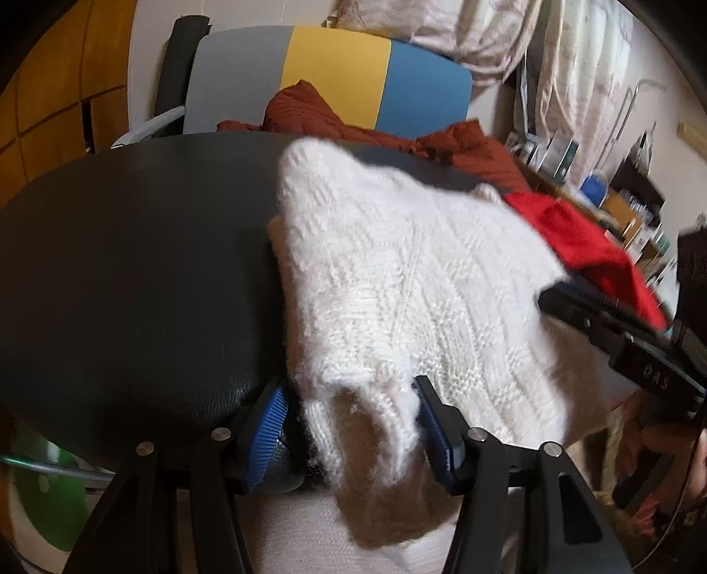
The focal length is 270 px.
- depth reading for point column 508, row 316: 0.134 m.
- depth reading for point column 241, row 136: 0.398 m.
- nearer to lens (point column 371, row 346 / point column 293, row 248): Point column 371, row 346.
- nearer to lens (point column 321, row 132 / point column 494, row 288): Point column 494, row 288.
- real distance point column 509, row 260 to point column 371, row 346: 0.128 m.
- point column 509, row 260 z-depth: 0.160 m.
